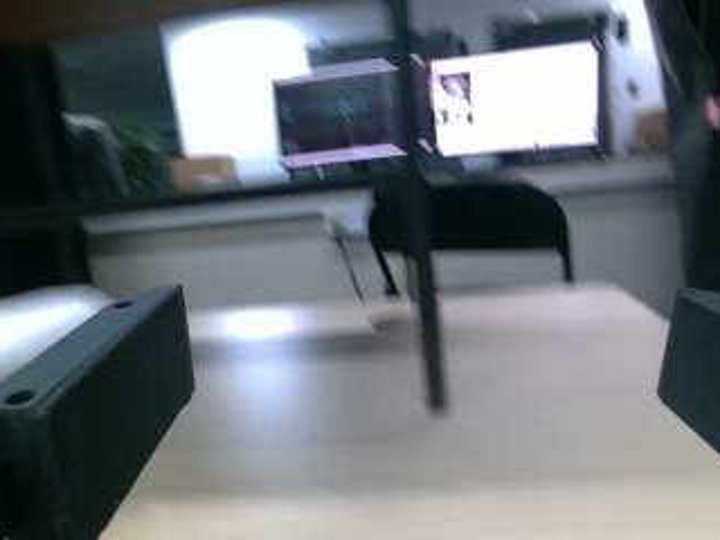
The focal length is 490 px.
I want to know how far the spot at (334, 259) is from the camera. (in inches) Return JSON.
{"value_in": 66.4}

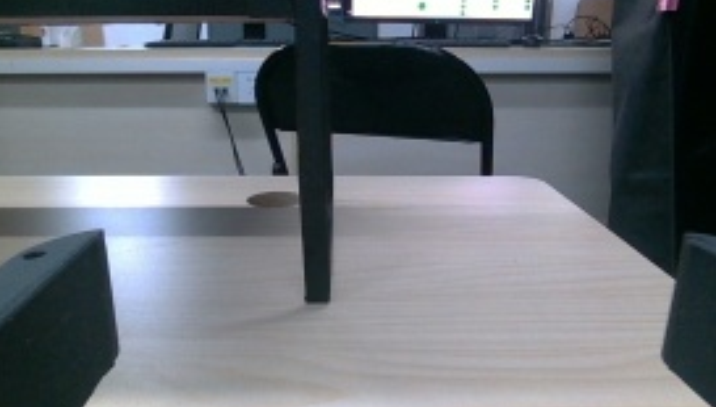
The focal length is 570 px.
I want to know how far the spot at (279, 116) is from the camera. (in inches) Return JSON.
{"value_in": 41.4}

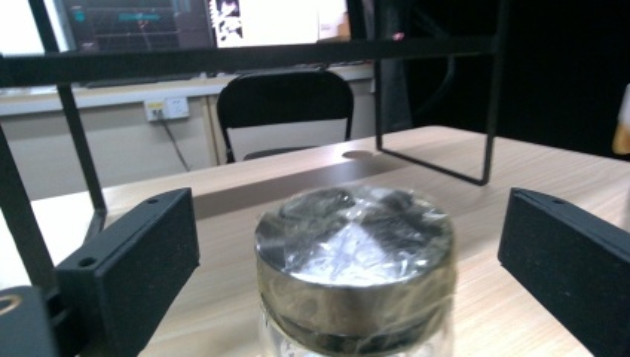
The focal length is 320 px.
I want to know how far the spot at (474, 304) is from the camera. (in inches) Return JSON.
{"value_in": 8.7}

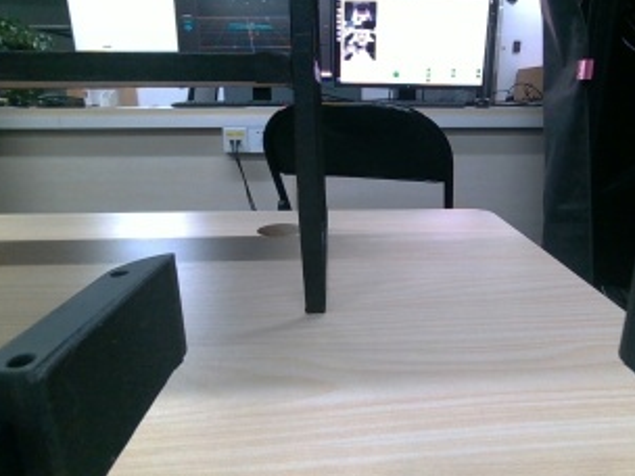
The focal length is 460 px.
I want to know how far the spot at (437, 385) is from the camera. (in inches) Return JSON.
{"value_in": 9.9}

